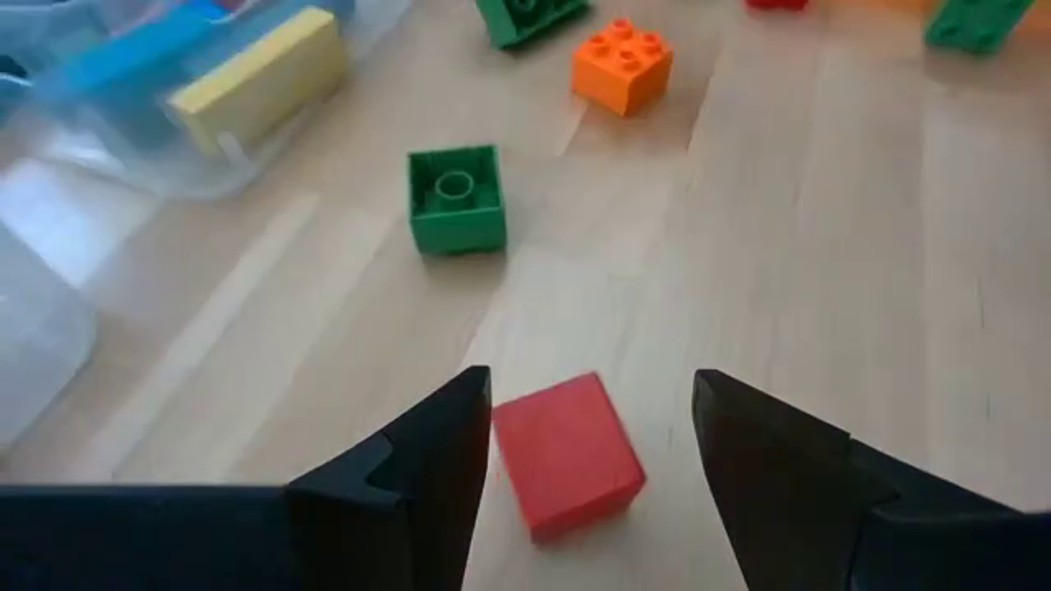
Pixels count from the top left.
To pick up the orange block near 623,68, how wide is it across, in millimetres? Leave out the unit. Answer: 43
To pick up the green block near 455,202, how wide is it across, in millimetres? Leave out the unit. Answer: 31
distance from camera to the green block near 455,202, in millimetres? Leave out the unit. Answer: 180
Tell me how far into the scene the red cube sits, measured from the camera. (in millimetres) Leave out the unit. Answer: 127
